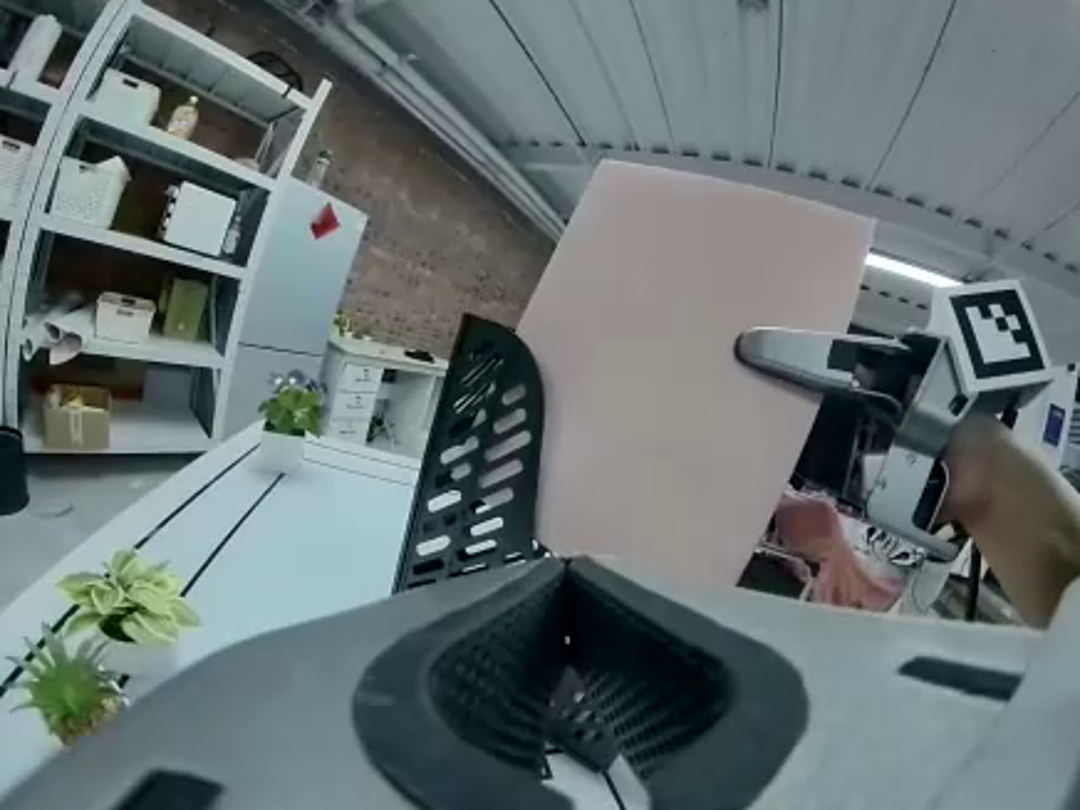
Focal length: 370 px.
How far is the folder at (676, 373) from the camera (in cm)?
28.4
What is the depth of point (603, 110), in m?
2.46
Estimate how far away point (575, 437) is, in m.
0.28
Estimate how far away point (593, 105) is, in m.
2.44
